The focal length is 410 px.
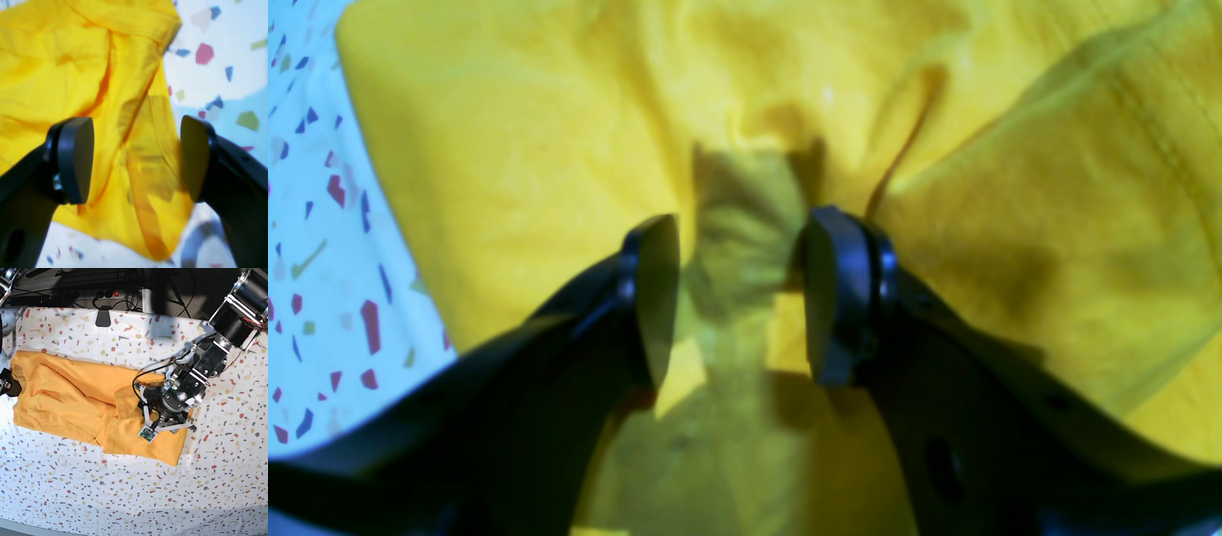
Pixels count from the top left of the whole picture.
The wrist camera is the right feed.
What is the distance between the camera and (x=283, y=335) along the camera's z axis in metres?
0.14

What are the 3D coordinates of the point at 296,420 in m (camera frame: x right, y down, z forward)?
(-0.168, 0.055, 0.145)

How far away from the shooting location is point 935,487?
0.246 feet

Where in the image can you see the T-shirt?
(529, 148)

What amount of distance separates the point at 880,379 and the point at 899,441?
1.3 cm

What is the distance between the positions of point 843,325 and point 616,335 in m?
0.05

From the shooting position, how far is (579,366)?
0.08 meters

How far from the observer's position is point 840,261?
0.08 metres

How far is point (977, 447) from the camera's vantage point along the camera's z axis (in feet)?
0.21

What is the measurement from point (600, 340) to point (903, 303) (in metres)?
0.06

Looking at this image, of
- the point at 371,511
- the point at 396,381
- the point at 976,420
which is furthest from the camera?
the point at 396,381

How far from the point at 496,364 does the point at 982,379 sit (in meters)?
0.07

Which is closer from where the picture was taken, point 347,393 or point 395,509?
point 395,509

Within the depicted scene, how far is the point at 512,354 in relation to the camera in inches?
2.53

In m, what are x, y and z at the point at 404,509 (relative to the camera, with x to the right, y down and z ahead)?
(-0.037, 0.026, 0.043)

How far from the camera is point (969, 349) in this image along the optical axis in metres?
0.07

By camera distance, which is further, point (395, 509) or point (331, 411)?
point (331, 411)

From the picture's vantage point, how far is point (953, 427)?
6.9 cm
